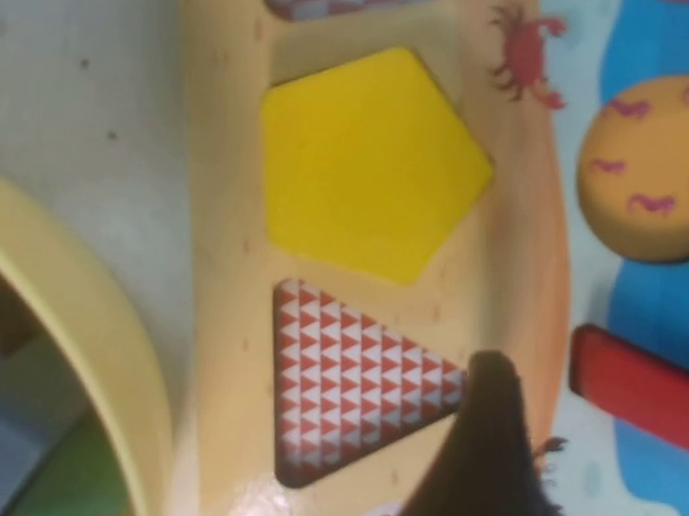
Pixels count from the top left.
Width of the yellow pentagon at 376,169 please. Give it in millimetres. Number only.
33
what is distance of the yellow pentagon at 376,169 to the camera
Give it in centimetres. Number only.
12.1
